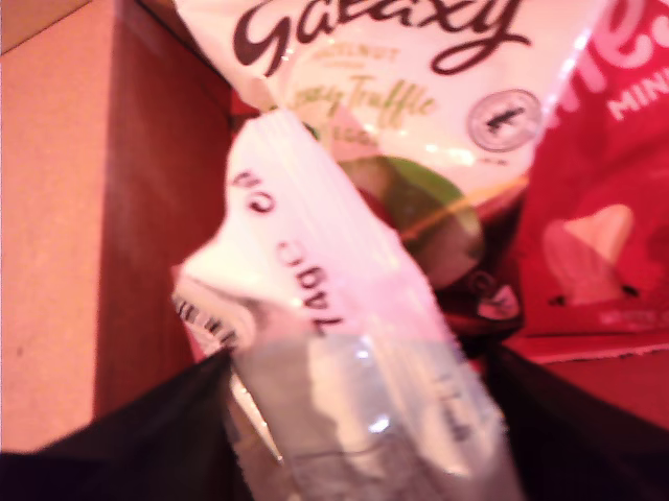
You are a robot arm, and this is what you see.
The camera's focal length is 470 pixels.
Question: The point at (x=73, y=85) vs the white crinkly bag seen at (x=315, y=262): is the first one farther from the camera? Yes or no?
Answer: yes

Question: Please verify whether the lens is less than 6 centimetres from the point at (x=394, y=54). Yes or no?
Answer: no

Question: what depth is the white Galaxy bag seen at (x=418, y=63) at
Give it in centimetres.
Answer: 10.4 centimetres from the camera.

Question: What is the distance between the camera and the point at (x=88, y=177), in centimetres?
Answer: 14.5 centimetres or so.

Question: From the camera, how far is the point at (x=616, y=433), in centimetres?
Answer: Looks like 8.3 centimetres.

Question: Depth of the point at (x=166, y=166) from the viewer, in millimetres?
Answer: About 160 millimetres.

